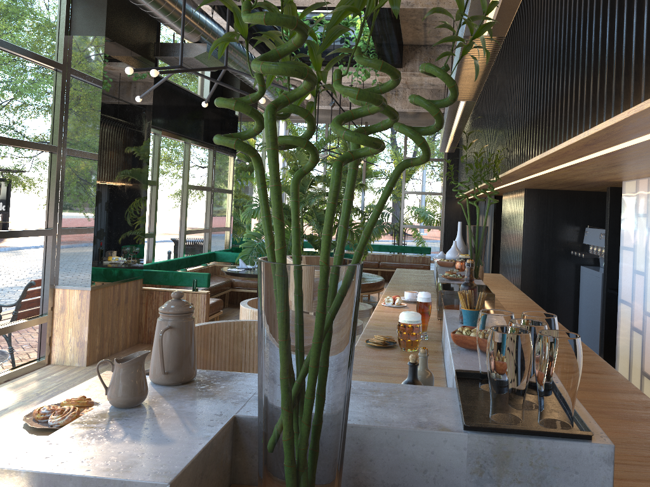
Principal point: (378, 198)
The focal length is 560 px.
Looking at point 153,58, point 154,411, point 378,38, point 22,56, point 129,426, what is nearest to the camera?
point 129,426

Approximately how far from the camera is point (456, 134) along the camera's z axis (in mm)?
4576

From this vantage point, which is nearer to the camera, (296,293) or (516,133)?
(296,293)

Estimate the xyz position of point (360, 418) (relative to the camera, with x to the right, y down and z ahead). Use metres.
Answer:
(-0.04, 0.50, 1.27)

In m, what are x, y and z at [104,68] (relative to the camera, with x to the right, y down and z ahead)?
(-2.74, -1.30, 5.62)

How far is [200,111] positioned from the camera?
871 cm

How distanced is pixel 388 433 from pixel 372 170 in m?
12.5

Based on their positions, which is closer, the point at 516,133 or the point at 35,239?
the point at 516,133

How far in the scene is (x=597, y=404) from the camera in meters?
1.90

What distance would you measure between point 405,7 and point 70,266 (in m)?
4.46

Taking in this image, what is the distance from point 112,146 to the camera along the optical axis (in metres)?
5.83

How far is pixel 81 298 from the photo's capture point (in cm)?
555

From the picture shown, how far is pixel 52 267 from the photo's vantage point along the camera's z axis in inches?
218

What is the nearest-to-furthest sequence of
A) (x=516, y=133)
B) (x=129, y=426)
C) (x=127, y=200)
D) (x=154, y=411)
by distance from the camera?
(x=129, y=426) < (x=154, y=411) < (x=516, y=133) < (x=127, y=200)

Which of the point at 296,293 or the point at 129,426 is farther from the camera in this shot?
the point at 129,426

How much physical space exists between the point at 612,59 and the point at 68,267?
17.5ft

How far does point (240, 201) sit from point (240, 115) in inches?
59.1

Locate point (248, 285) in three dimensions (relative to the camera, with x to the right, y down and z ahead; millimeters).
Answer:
(-2049, 1375, 8874)

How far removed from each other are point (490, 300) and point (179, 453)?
90.3 inches

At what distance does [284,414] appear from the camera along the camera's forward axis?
997 mm

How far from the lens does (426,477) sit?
1216mm

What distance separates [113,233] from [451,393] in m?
5.34

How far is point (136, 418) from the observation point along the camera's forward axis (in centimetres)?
121
